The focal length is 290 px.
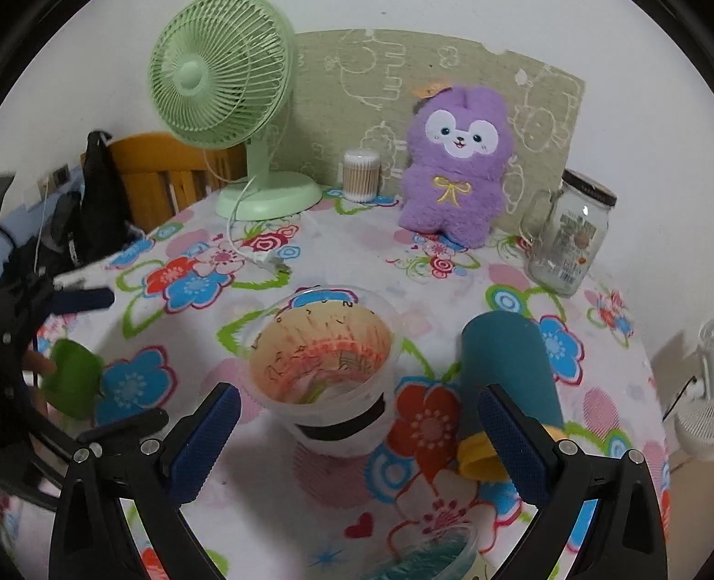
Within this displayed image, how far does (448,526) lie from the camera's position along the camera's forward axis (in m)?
0.113

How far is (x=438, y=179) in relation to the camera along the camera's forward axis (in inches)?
12.31

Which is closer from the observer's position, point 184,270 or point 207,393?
point 207,393

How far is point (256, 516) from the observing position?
0.113 m

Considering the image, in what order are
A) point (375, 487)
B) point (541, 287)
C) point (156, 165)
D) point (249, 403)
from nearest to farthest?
point (375, 487) < point (249, 403) < point (541, 287) < point (156, 165)

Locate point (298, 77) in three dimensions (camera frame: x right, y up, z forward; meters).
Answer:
(-0.099, 0.362, 0.376)

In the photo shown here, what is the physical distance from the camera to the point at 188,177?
0.541 m

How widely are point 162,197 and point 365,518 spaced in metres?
0.834

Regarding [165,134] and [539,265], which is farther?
[165,134]

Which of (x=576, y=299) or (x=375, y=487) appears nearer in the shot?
(x=375, y=487)

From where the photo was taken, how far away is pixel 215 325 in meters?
0.221

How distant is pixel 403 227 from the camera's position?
37.0cm

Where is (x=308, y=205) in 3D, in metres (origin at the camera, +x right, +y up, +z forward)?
(-0.072, 0.126, 0.405)

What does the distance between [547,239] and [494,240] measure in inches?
4.02

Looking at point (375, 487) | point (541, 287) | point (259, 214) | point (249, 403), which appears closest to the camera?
point (375, 487)

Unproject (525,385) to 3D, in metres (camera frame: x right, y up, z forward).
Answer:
(0.093, -0.051, 0.130)

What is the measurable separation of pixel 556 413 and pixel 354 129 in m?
0.452

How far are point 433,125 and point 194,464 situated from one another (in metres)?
0.381

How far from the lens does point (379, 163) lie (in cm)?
40.7

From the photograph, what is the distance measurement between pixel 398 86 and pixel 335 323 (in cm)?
37.8

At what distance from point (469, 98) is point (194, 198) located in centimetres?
60.6

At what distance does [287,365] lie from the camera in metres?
0.160

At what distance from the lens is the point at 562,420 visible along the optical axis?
114mm
